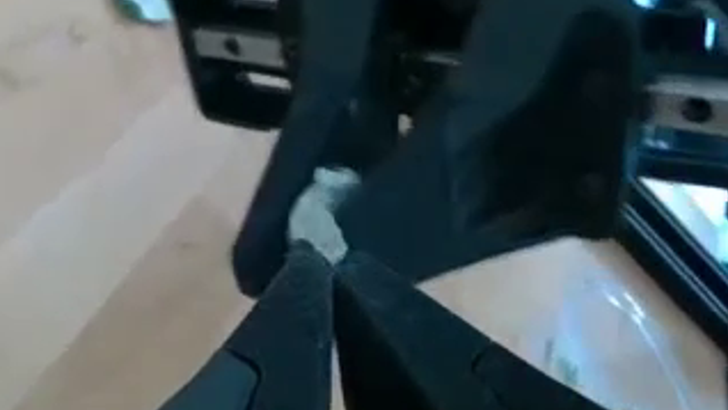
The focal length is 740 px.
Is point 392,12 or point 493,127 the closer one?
point 493,127

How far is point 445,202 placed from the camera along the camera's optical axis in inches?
5.67

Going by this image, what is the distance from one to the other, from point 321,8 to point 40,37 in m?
0.226

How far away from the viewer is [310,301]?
3.46 inches

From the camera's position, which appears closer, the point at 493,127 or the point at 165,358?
the point at 493,127

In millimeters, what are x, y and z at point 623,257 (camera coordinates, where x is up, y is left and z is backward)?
(-41, -206, -638)

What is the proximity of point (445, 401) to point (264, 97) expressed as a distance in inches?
7.05

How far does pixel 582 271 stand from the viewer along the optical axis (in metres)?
0.582

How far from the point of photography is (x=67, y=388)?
0.276 metres

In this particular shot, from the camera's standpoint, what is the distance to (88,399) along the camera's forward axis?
0.919 feet

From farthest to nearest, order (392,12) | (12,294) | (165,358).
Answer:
1. (165,358)
2. (12,294)
3. (392,12)

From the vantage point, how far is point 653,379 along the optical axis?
22.62 inches

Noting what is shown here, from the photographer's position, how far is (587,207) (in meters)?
0.169

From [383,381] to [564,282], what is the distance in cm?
49.6

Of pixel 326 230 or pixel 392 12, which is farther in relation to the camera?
pixel 392 12

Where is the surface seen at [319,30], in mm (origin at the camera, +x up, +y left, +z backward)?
(40, 11, -169)

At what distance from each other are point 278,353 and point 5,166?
10.53 inches

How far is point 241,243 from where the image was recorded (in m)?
0.135

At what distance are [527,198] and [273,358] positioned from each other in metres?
0.104

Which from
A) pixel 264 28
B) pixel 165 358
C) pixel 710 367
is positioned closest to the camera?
pixel 264 28

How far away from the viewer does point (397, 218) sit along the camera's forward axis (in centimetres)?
13.6

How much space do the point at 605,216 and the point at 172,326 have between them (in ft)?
0.688

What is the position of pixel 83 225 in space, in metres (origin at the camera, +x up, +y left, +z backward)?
(-0.009, 0.122, -0.311)
